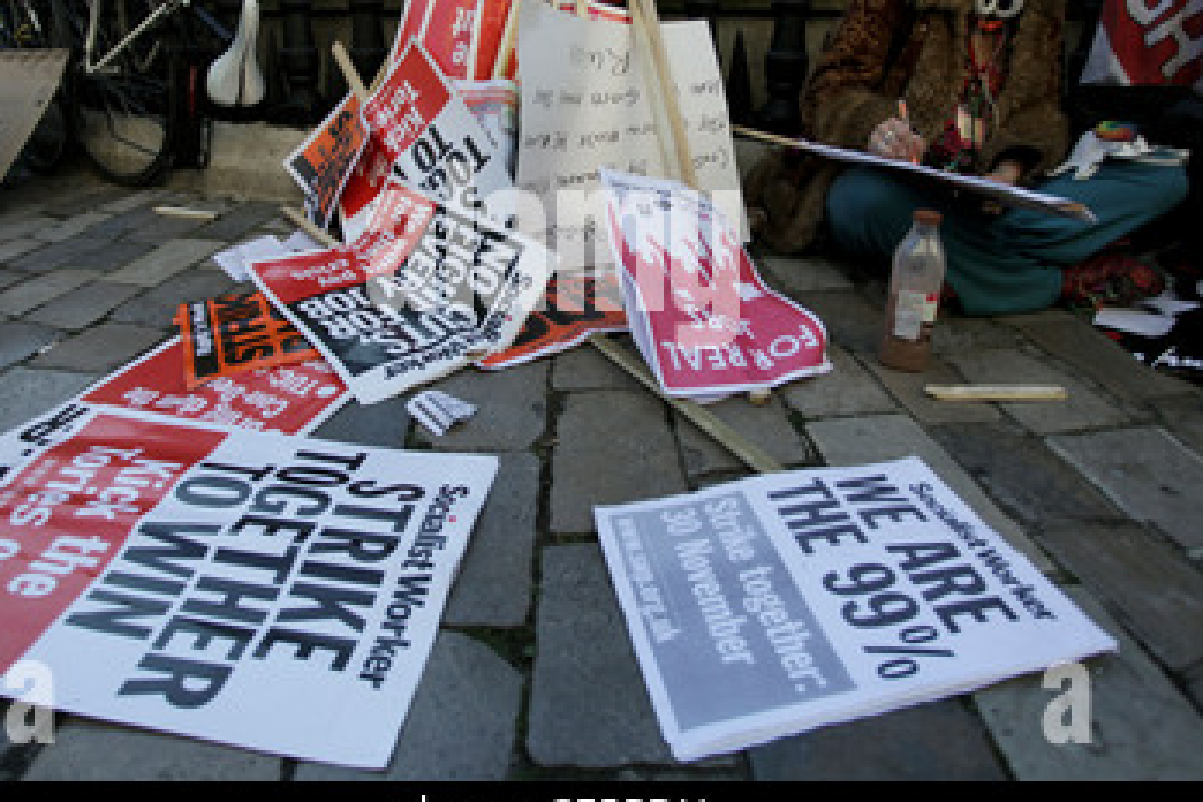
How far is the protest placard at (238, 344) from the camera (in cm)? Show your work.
Opposite edges: (184, 374), (314, 347)
Physical size ≈ 34.7 cm
Size in pixels = √((314 - 184)² + (374 - 347)²) = 133 px
Focal length ≈ 790 px
Distance from the camera = focal length × physical size / size in pixels = 790 × 34.7 / 133 = 206.1 cm
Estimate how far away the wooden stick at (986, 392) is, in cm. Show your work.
Opposite edges: (925, 393), (1067, 393)
Physical size ≈ 34.0 cm
Size in pixels = 1067 - 925 = 142 px
Distance from the camera = focal length × physical size / size in pixels = 790 × 34.0 / 142 = 189.2 cm
